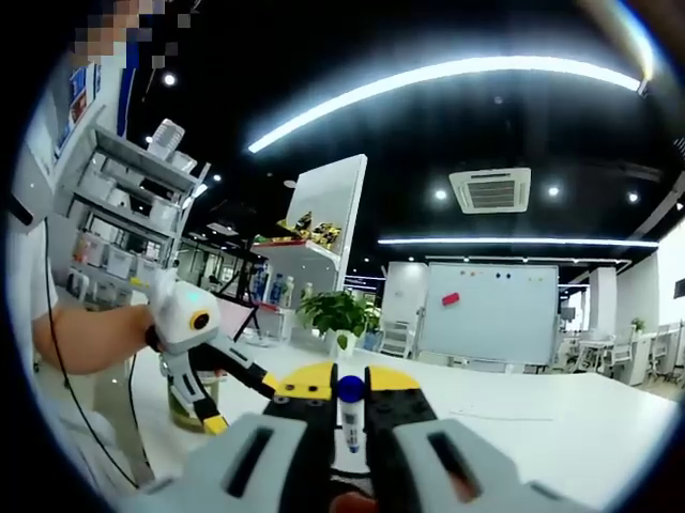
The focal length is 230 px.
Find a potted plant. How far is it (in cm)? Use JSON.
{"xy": [336, 314], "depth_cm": 95.8}
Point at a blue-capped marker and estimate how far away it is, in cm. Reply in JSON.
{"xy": [350, 387], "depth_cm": 9.6}
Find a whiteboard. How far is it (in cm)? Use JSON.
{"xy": [503, 317], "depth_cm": 109.0}
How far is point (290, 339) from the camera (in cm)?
109.7
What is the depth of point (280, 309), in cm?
105.6
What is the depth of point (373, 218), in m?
4.453
